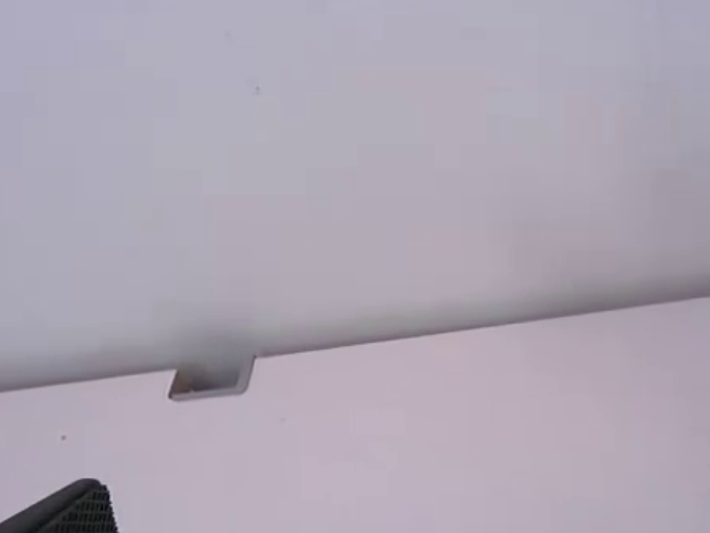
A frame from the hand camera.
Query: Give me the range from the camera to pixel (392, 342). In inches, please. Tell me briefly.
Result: Relative to the camera, pixel (392, 342) sits at a depth of 18.0 inches.
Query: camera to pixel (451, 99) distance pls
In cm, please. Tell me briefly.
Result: Pixel (451, 99) sits 35.1 centimeters from the camera.
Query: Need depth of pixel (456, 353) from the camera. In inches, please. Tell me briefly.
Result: The range from the camera to pixel (456, 353) is 17.0 inches.
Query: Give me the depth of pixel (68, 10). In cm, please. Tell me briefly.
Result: Relative to the camera, pixel (68, 10) sits at a depth of 34.8 centimeters.
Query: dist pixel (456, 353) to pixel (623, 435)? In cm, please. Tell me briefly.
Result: The distance of pixel (456, 353) from pixel (623, 435) is about 12.3 centimeters.
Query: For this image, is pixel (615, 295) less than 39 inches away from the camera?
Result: yes
